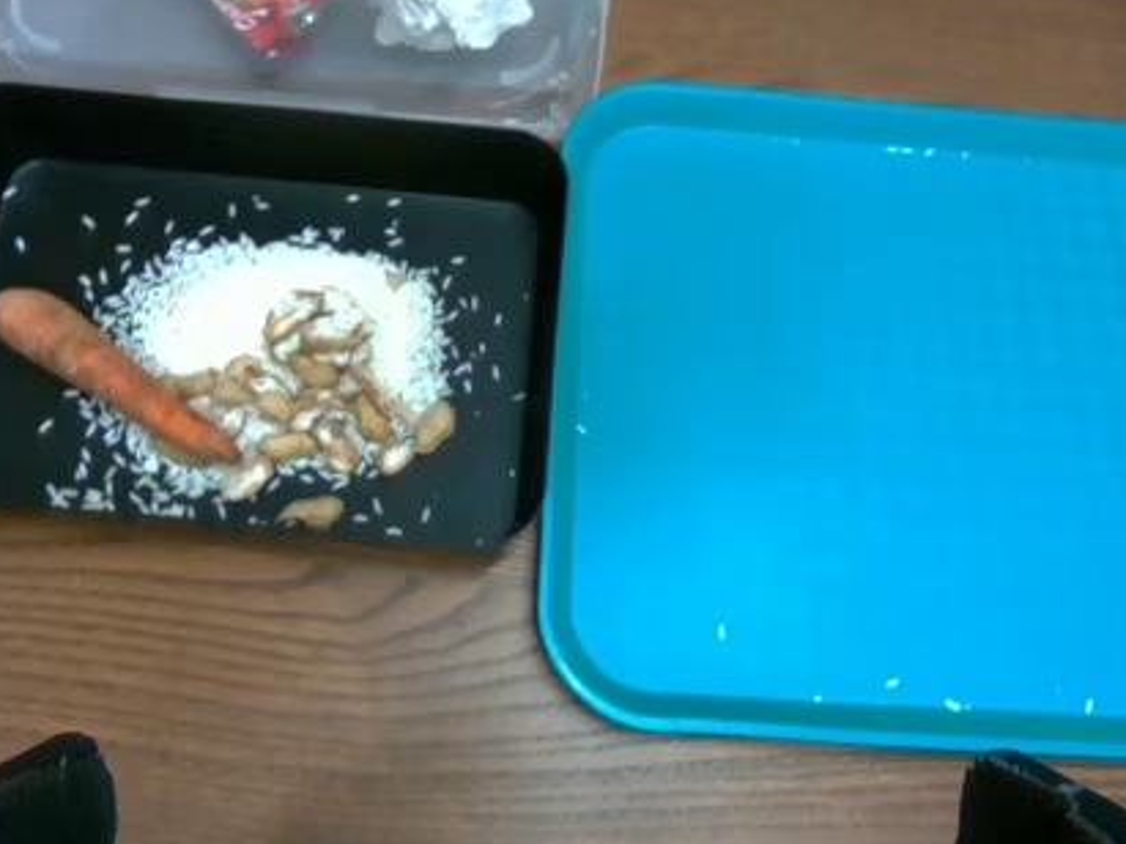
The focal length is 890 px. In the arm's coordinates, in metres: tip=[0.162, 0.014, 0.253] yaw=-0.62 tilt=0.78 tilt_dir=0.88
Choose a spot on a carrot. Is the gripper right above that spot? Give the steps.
Carrot: at (39, 327)
Where the gripper would land: (487, 770)
Error right in the image: about -0.187 m
Error up in the image: about 0.169 m
Image right, in the arm's axes = (cos(yaw), sin(yaw)) = (cos(-0.62), sin(-0.62)) = (0.814, -0.581)
Image up, in the arm's axes = (-sin(yaw), cos(yaw)) = (0.581, 0.814)
Move = error right * image right + error up * image up = -0.187 * (0.814, -0.581) + 0.169 * (0.581, 0.814) = (-0.054, 0.246) m
New position = tip + move = (0.162, 0.014) + (-0.054, 0.246) = (0.108, 0.260) m
Distance to move = sqrt((-0.054)^2 + 0.246^2) = 0.252 m
Lined up (within 0.02 m)? 0.252 >= 0.02, so no
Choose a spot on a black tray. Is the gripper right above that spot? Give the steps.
Black tray: at (9, 124)
Where the gripper would land: (487, 770)
Error right in the image: about -0.219 m
Error up in the image: about 0.269 m
Image right, in the arm's axes = (cos(yaw), sin(yaw)) = (cos(-0.62), sin(-0.62)) = (0.814, -0.581)
Image up, in the arm's axes = (-sin(yaw), cos(yaw)) = (0.581, 0.814)
Move = error right * image right + error up * image up = -0.219 * (0.814, -0.581) + 0.269 * (0.581, 0.814) = (-0.022, 0.346) m
New position = tip + move = (0.162, 0.014) + (-0.022, 0.346) = (0.140, 0.360) m
Distance to move = sqrt((-0.022)^2 + 0.346^2) = 0.347 m
Lined up (within 0.02 m)? 0.347 >= 0.02, so no
